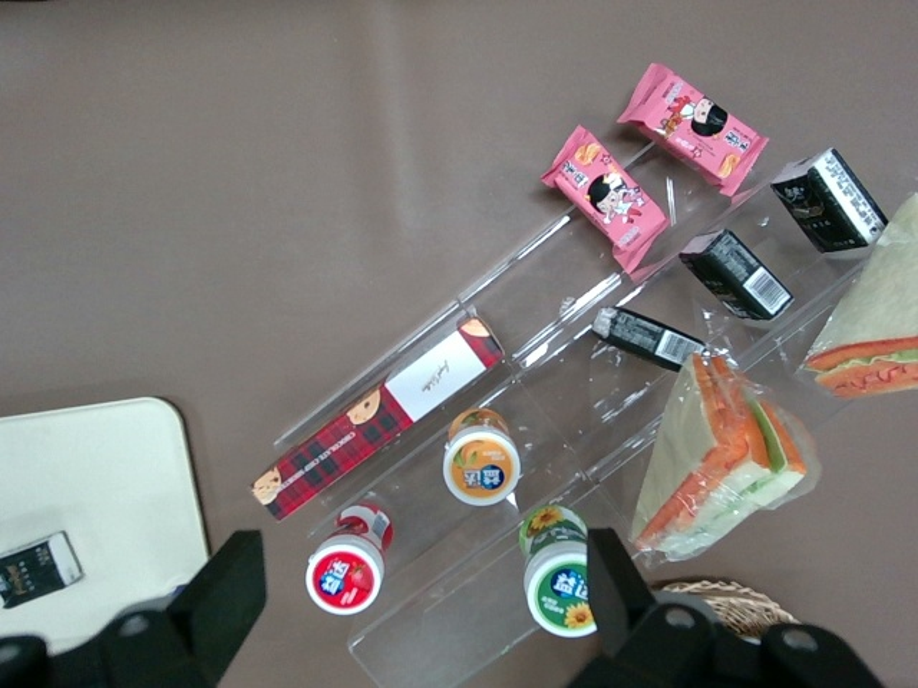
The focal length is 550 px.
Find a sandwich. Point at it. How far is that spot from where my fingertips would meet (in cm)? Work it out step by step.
Where the fingertips would meet: at (430, 534), depth ≈ 15.5 cm
Sandwich: at (727, 455), depth ≈ 31.6 cm
Forward = object depth − fingertip depth = 31.6 − 15.5 = 16.1 cm
Right of the fingertips ≈ 16.1 cm
Down from the fingertips ≈ 1.0 cm
Distance = √(forward² + right² + down²) = √(16.1² + 16.1² + 1.0²) = 22.8 cm
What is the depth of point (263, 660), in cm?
58.6
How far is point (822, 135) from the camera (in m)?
0.53
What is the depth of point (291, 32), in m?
0.53
